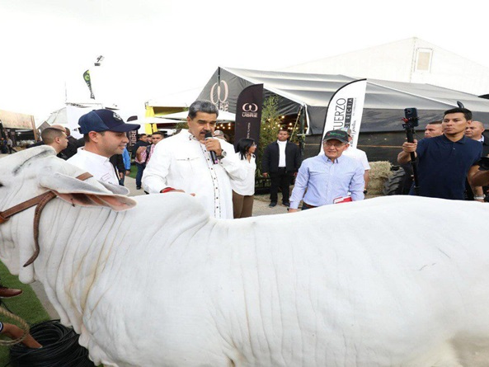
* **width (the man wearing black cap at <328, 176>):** 0.53 m
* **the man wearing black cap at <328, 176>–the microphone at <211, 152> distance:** 1.01 m
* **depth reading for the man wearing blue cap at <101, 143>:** 2.06 m
